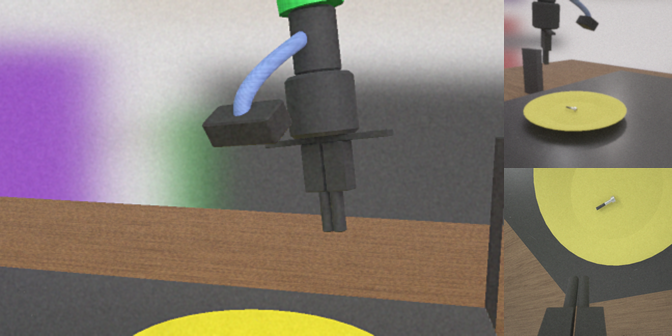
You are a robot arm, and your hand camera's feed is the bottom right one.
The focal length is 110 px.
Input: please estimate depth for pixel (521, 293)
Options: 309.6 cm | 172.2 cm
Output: 172.2 cm
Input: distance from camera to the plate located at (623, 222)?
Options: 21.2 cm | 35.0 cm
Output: 21.2 cm
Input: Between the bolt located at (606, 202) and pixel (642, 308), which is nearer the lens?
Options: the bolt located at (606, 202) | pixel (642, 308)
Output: the bolt located at (606, 202)
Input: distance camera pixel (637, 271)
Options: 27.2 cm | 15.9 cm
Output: 27.2 cm
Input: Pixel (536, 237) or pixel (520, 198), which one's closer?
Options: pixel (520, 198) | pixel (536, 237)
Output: pixel (520, 198)
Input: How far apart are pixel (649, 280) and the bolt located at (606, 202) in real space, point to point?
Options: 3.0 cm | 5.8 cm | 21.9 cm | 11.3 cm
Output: 21.9 cm
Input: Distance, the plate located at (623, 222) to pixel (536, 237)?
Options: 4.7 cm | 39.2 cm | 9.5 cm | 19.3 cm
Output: 19.3 cm
